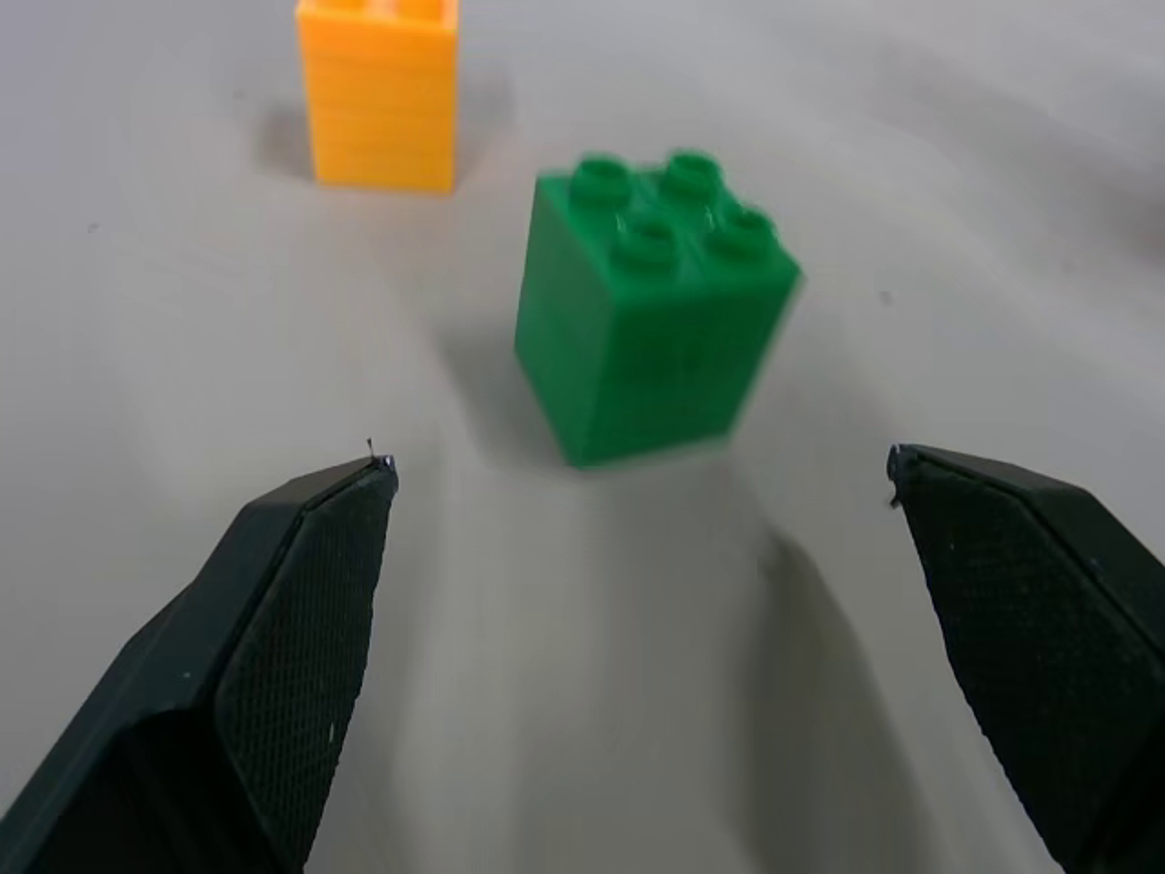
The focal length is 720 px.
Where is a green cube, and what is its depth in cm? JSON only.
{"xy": [661, 281], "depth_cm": 9.8}
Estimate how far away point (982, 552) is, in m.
0.08
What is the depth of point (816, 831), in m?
0.09
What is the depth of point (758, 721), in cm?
9.7
